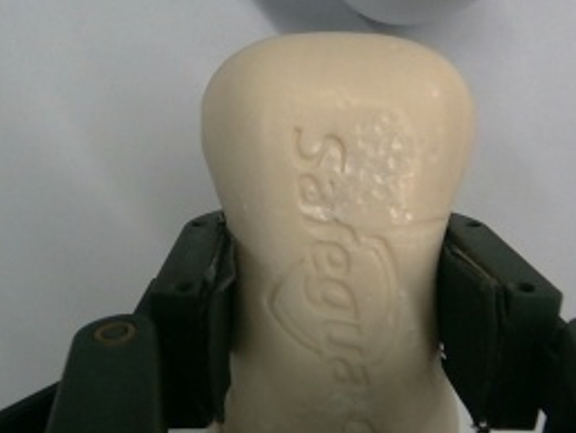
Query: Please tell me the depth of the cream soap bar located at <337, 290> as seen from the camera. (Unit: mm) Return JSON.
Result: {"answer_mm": 75}
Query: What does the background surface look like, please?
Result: A plain, pale greyish-white surface
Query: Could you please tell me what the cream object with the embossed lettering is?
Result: It is a bar of Safeguard soap.
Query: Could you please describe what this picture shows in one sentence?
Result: A cream-coloured bar of soap with lettering pressed into it sits between the two dark jaws of a gripper, above a plain pale surface.
